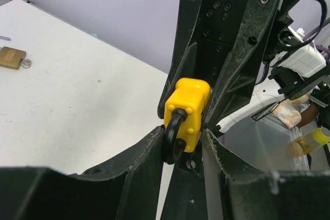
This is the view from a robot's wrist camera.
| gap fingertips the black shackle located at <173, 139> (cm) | 2 |
